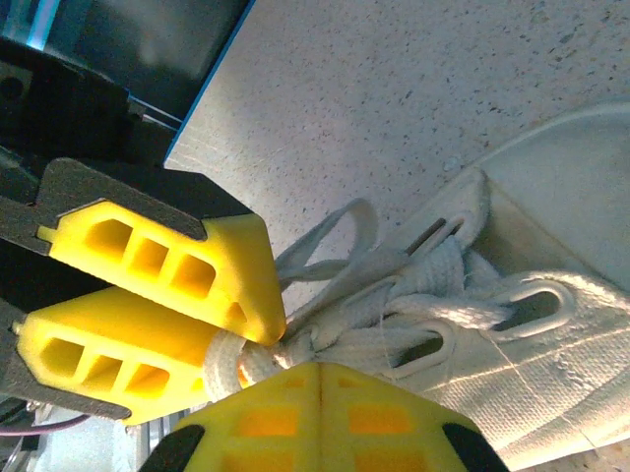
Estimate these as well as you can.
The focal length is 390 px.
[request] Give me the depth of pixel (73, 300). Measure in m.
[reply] 0.109 metres from the camera.
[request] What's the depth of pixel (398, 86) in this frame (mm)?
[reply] That's 246 millimetres.
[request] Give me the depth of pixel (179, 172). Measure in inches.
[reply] 4.9 inches or so.
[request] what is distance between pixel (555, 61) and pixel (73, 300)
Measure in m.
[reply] The distance is about 0.210 metres.
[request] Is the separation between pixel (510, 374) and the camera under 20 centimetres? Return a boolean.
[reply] true
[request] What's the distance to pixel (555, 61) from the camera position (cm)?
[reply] Close to 17.0 centimetres.
